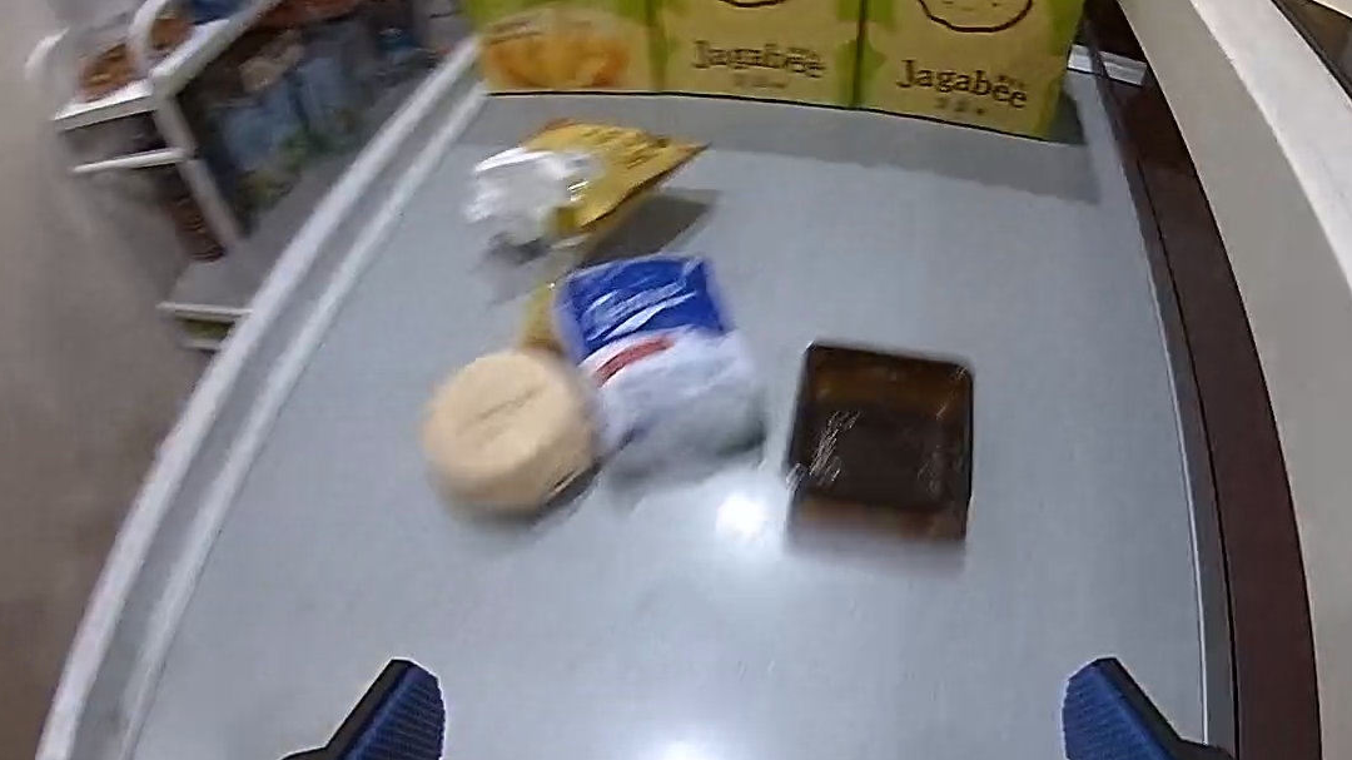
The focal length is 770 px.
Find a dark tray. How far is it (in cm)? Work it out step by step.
Position in the image: (883, 425)
Opposite edges: (793, 424), (971, 452)
Apparent span = sqrt((971 - 793)**2 + (452 - 424)**2) = 180 px
Physical span ~ 5.6 cm
Distance = focal length * physical span / apparent span = 770 * 5.6 / 180 = 24.0 cm
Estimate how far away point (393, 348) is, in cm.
28.4
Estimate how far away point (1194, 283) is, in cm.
29.7
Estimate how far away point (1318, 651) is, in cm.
13.0
